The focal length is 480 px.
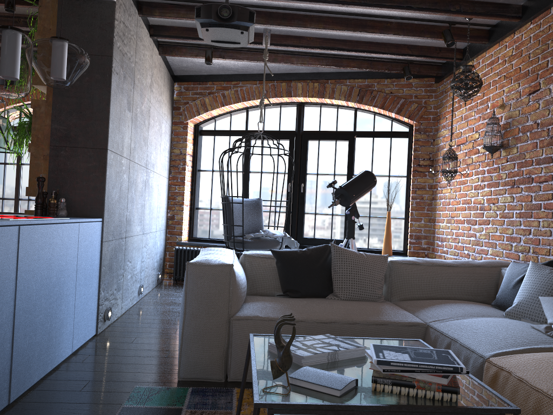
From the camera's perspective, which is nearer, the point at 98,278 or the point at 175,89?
the point at 98,278

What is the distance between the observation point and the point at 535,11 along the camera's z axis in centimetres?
367

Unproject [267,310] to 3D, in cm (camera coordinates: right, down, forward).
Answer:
(-5, 57, 276)

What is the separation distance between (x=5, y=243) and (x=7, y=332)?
401 mm

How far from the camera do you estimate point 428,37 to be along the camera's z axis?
4339 millimetres

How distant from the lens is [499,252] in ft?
13.4

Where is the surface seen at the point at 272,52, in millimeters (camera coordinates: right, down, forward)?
(-39, -1737, 5272)

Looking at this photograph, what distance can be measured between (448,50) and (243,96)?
252 centimetres

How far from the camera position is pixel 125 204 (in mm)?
4037

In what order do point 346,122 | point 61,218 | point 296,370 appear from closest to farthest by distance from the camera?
point 296,370 < point 61,218 < point 346,122

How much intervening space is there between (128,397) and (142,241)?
2.66m

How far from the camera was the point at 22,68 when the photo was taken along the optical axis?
93.8 inches

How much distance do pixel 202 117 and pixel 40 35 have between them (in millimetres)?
2930

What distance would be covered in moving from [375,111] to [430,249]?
1818 mm

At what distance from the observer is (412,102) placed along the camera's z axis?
5662mm

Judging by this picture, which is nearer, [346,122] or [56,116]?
[56,116]

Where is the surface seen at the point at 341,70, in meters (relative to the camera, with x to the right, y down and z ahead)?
(0.79, -1.70, 5.81)

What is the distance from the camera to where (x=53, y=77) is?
292 centimetres

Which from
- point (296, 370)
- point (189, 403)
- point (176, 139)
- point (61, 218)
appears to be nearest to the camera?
point (296, 370)

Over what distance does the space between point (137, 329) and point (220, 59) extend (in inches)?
120

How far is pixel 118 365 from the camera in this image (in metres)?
2.82

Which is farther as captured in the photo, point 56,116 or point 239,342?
point 56,116

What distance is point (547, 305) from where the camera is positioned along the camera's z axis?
244 cm
